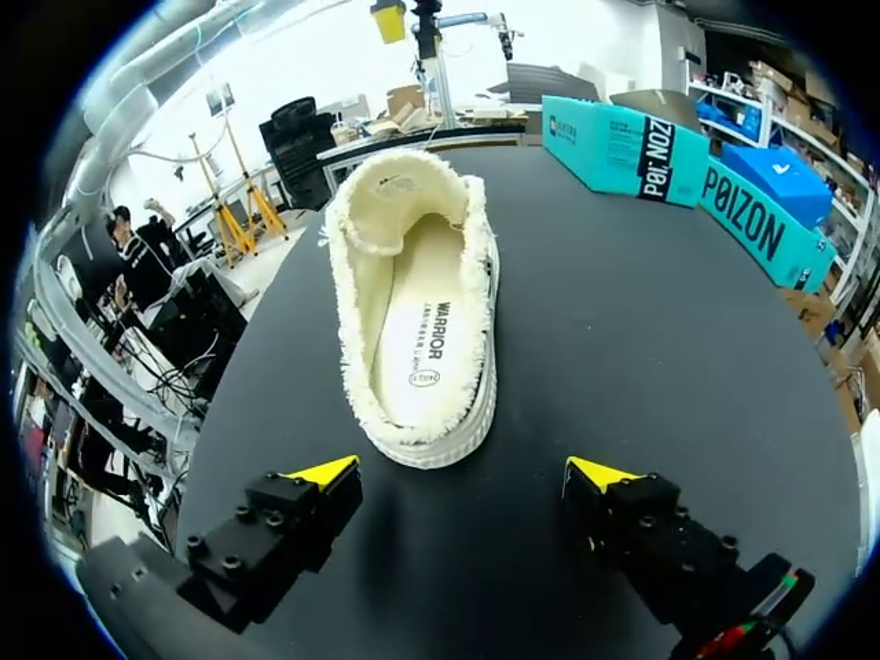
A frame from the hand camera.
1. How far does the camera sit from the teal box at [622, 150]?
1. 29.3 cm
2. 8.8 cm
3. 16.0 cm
1
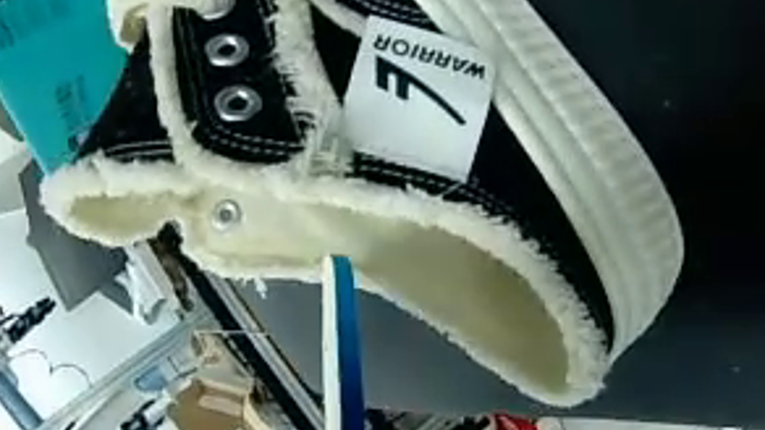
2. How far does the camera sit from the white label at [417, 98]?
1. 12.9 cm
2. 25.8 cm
1
